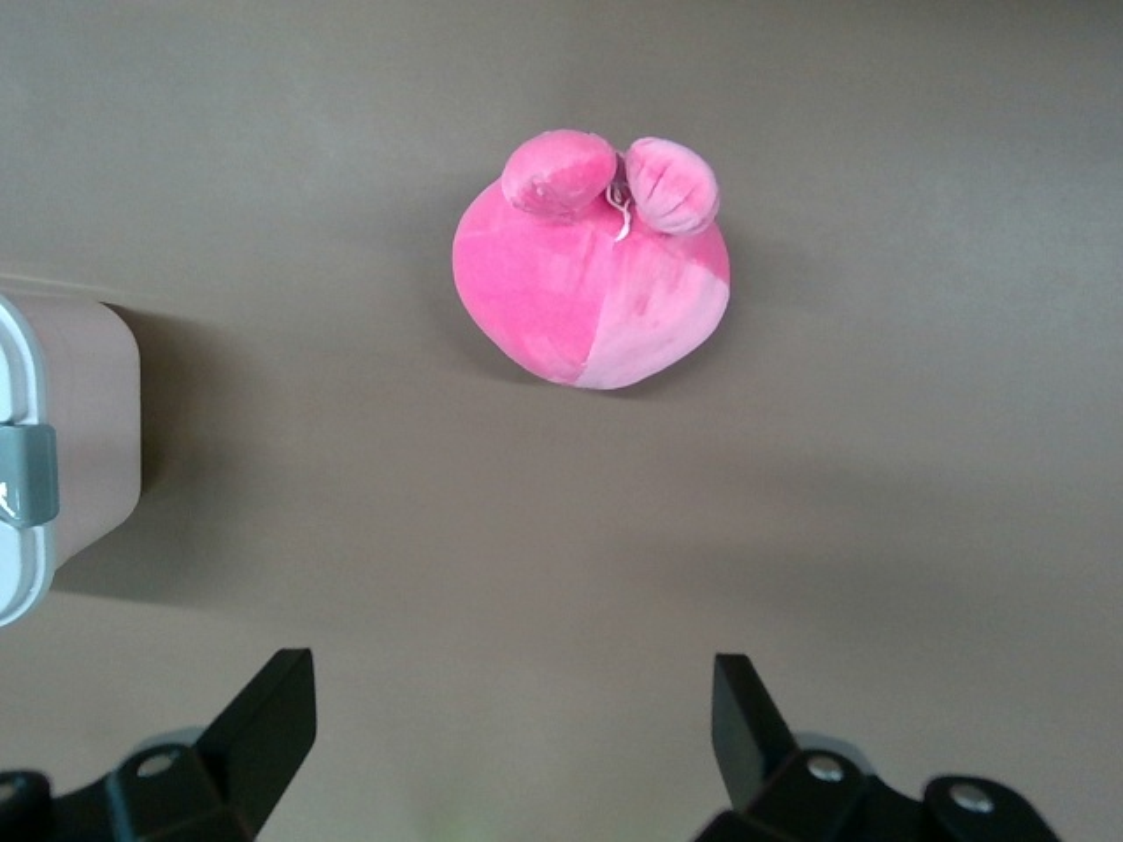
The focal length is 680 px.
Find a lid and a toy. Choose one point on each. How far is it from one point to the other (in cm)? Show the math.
Lid: pixel (28, 460), depth ≈ 41.4 cm
Toy: pixel (590, 258), depth ≈ 39.9 cm
Gap across the image ≈ 36.5 cm
Depth gap = 41.4 - 39.9 = 1.5 cm
Straight-line distance = √(gap across the image² + depth gap²) = √(36.5² + 1.5²) = 36.5 cm
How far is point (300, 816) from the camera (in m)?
0.643
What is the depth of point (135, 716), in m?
0.627
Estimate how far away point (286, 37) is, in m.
0.498
